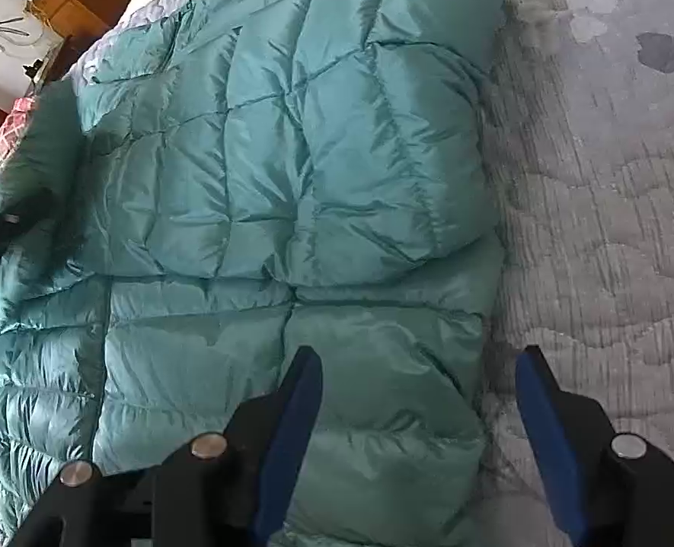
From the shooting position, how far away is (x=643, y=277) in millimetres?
136

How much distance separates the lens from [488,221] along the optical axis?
0.157 meters

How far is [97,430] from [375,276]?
0.179 m

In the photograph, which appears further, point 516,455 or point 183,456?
point 516,455

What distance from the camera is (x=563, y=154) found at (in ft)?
0.540

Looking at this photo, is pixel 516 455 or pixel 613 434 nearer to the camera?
pixel 613 434

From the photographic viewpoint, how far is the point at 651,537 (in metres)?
0.048

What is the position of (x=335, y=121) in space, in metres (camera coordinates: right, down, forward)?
(-0.002, -0.061, 0.181)

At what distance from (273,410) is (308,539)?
0.077 metres

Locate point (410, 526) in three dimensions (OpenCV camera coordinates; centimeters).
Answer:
(2.0, 7.8, 12.7)

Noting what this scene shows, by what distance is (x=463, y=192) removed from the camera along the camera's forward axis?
0.499 feet

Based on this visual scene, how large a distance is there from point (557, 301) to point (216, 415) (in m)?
0.136

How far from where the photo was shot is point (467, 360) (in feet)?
0.482

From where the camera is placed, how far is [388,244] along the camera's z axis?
0.161 meters

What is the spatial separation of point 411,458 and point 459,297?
0.180 feet

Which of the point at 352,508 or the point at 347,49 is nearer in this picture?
the point at 352,508

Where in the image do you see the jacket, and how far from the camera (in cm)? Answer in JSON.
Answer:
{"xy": [281, 170], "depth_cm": 20.0}

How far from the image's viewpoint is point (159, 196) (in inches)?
9.66
